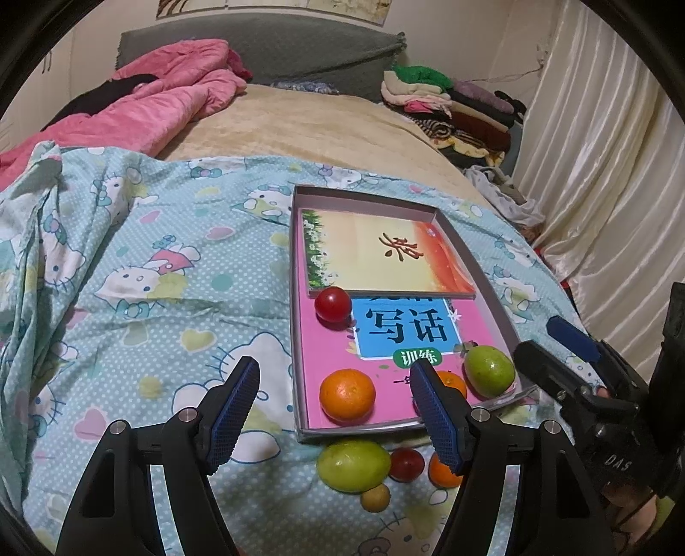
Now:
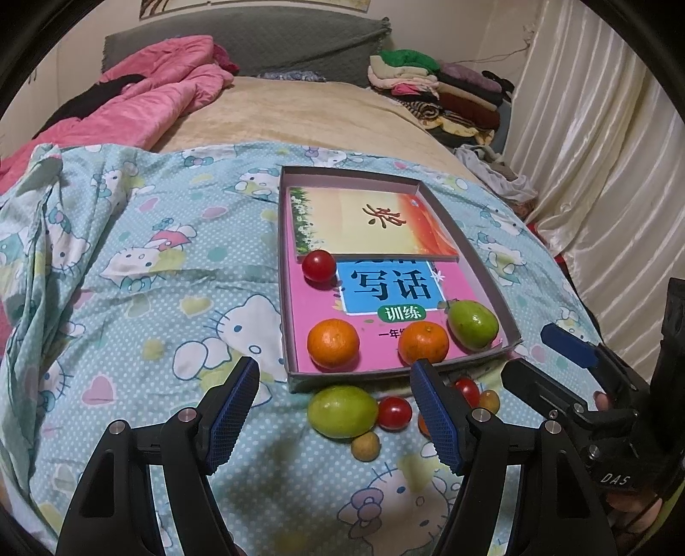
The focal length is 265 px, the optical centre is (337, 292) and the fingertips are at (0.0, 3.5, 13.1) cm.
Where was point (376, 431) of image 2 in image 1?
[386, 482]
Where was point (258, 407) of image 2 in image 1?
[265, 462]
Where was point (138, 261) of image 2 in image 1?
[135, 284]
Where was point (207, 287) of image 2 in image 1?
[210, 319]
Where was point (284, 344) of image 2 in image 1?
[295, 391]
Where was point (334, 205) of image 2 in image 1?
[349, 233]
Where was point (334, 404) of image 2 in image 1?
[346, 461]
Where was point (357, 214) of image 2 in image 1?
[373, 244]
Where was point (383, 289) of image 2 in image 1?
[399, 331]
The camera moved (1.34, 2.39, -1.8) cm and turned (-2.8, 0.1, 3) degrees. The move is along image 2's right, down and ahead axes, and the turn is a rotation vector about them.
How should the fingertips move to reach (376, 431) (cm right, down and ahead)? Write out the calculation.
In image 1: (386, 482)
Lens distortion: too large to triangulate
Depth ≈ 18.5 cm
Right of the camera ≈ 3.1 cm
Down from the camera ≈ 10.8 cm
From the fingertips = (right, down, depth) - fingertips = (3.1, 10.8, 18.5) - (0.0, 3.5, 13.1) = (3.1, 7.3, 5.4) cm
Between the fingers? no
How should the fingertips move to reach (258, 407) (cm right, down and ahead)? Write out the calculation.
In image 1: (265, 462)
Lens distortion: too large to triangulate
Depth ≈ 15.9 cm
Right of the camera ≈ -5.2 cm
Down from the camera ≈ 7.7 cm
From the fingertips = (right, down, depth) - fingertips = (-5.2, 7.7, 15.9) - (0.0, 3.5, 13.1) = (-5.2, 4.2, 2.8) cm
Between the fingers? no
